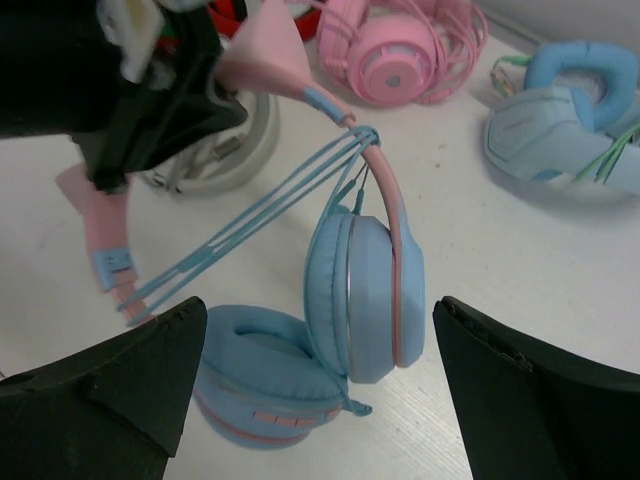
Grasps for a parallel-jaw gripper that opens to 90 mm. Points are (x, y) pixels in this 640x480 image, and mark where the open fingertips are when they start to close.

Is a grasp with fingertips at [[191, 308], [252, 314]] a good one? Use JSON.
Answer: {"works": false, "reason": "misses"}

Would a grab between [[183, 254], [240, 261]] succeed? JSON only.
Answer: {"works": true}

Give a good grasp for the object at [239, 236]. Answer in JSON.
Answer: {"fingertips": [[205, 241], [241, 261]]}

